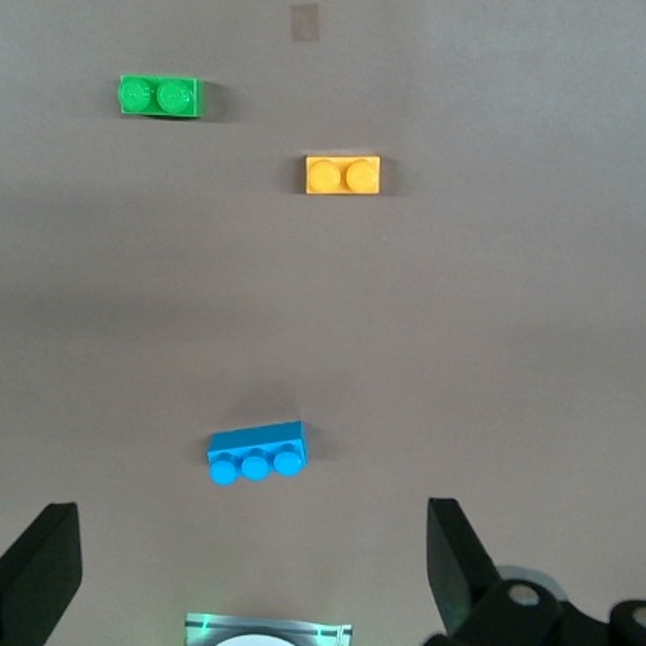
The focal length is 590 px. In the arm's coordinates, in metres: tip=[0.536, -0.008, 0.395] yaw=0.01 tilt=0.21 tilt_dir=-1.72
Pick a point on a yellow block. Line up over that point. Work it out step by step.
Yellow block: pixel (330, 176)
Spot straight below the gripper: (296, 229)
Gap right in the image: about 0.032 m
Gap up in the image: about 0.053 m
Image right, in the arm's axes = (cos(yaw), sin(yaw)) = (cos(0.01), sin(0.01)) = (1.000, 0.010)
Image up, in the arm's axes = (-sin(yaw), cos(yaw)) = (-0.010, 1.000)
Move = gap right * image right + gap up * image up = 0.032 * (1.000, 0.010) + 0.053 * (-0.010, 1.000) = (0.031, 0.053) m
Target = tip + move = (0.536, -0.008) + (0.031, 0.053) = (0.567, 0.045) m
Distance to move = sqrt(0.031^2 + 0.053^2) = 0.061 m
Lined up before moving (within 0.02 m)? 0.061 >= 0.02, so no
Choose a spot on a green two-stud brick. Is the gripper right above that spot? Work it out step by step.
Green two-stud brick: pixel (142, 94)
Spot straight below the gripper: (296, 229)
Gap right in the image: about -0.120 m
Gap up in the image: about 0.122 m
Image right, in the arm's axes = (cos(yaw), sin(yaw)) = (cos(0.01), sin(0.01)) = (1.000, 0.010)
Image up, in the arm's axes = (-sin(yaw), cos(yaw)) = (-0.010, 1.000)
Move = gap right * image right + gap up * image up = -0.120 * (1.000, 0.010) + 0.122 * (-0.010, 1.000) = (-0.121, 0.121) m
Target = tip + move = (0.536, -0.008) + (-0.121, 0.121) = (0.415, 0.113) m
Distance to move = sqrt((-0.121)^2 + 0.121^2) = 0.171 m
Lined up (within 0.02 m)? 0.171 >= 0.02, so no
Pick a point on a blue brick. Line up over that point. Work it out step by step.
Blue brick: pixel (256, 450)
Spot straight below the gripper: (296, 229)
Gap right in the image: about -0.043 m
Gap up in the image: about -0.214 m
Image right, in the arm's axes = (cos(yaw), sin(yaw)) = (cos(0.01), sin(0.01)) = (1.000, 0.010)
Image up, in the arm's axes = (-sin(yaw), cos(yaw)) = (-0.010, 1.000)
Move = gap right * image right + gap up * image up = -0.043 * (1.000, 0.010) + (-0.214) * (-0.010, 1.000) = (-0.041, -0.214) m
Target = tip + move = (0.536, -0.008) + (-0.041, -0.214) = (0.495, -0.222) m
Distance to move = sqrt((-0.041)^2 + (-0.214)^2) = 0.218 m
Lined up before moving (within 0.02 m)? 0.218 >= 0.02, so no
